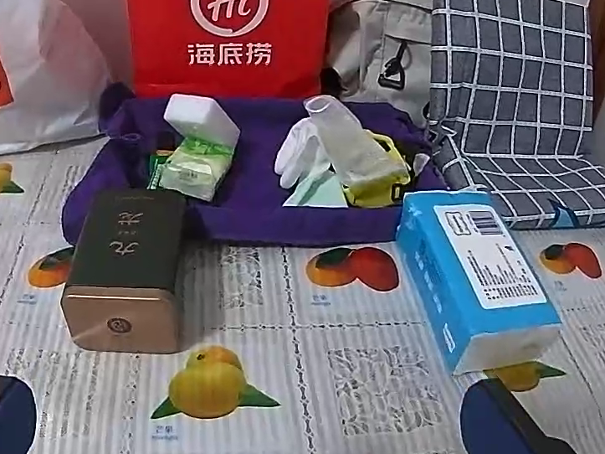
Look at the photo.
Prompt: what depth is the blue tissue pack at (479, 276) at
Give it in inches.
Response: 14.5 in.

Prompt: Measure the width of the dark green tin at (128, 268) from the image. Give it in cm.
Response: 7.8 cm.

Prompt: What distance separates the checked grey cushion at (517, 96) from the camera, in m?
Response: 0.560 m.

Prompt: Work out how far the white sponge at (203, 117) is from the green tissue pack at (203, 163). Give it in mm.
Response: 45 mm.

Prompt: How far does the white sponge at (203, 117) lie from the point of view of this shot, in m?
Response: 0.494 m.

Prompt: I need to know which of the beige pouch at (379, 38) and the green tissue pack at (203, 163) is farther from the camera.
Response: The beige pouch.

